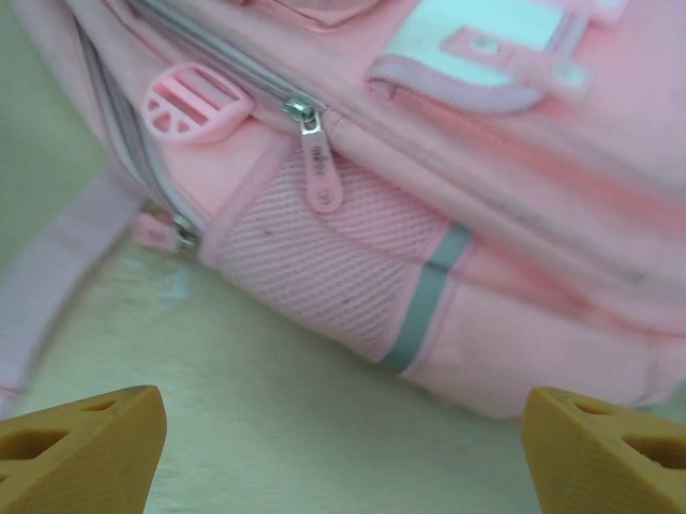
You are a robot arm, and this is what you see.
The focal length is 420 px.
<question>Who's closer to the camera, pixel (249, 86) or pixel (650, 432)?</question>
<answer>It looks like pixel (650, 432) is nearer.</answer>
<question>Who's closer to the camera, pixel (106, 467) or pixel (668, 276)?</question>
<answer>It looks like pixel (106, 467) is nearer.</answer>
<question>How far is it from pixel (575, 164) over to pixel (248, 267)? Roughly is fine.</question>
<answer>They're about 122 mm apart.</answer>
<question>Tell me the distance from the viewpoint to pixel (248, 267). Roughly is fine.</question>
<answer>About 151 mm.</answer>
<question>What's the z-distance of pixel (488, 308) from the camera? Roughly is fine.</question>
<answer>It's roughly 147 mm from the lens.</answer>
